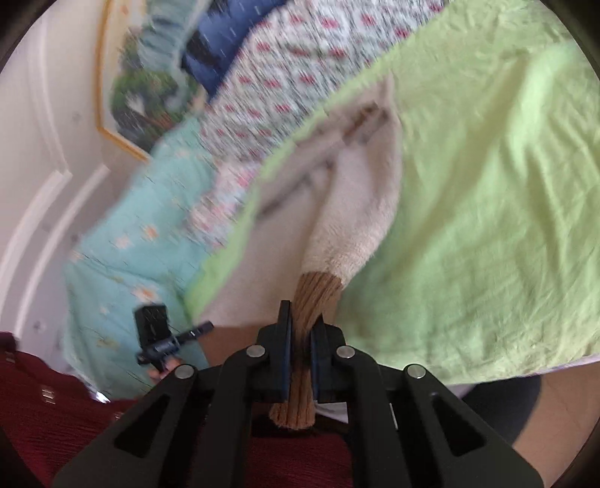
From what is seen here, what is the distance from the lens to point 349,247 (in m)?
0.129

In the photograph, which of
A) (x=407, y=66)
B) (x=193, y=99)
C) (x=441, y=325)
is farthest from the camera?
(x=193, y=99)

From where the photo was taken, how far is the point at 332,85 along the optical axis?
56.3 cm

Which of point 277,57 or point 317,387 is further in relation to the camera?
point 277,57

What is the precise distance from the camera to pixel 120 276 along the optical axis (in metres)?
0.620

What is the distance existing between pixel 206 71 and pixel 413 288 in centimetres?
92.9

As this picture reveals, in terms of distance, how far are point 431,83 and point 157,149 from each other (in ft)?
3.581

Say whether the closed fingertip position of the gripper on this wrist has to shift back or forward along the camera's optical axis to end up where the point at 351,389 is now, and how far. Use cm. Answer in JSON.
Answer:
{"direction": "back", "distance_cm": 6.6}

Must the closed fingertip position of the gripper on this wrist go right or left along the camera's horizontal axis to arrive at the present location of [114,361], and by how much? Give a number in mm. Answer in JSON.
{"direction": "left", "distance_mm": 483}

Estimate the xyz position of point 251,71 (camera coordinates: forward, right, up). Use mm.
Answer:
(572, -146, 565)

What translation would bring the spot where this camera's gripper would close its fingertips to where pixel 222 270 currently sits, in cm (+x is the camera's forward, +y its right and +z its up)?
(47.2, -20.5, -2.5)

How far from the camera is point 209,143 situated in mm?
919

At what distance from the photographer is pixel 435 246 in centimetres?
10.4

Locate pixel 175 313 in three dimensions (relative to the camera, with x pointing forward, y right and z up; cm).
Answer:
(65.5, -39.6, -21.1)

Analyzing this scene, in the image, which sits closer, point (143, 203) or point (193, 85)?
point (143, 203)

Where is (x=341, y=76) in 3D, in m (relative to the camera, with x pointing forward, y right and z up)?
(0.529, 0.128, 0.500)

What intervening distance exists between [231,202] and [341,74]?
0.608 m

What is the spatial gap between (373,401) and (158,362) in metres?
0.431

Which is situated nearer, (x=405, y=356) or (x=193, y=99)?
(x=405, y=356)

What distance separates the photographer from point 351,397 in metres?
0.060

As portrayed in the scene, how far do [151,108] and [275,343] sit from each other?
5.394 ft

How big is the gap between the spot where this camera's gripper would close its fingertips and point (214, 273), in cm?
58.7

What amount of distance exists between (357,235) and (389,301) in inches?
1.69

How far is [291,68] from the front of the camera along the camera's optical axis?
0.541m

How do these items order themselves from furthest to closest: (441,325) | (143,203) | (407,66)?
(143,203)
(407,66)
(441,325)

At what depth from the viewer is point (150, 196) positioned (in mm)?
754

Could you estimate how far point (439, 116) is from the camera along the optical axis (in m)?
0.149
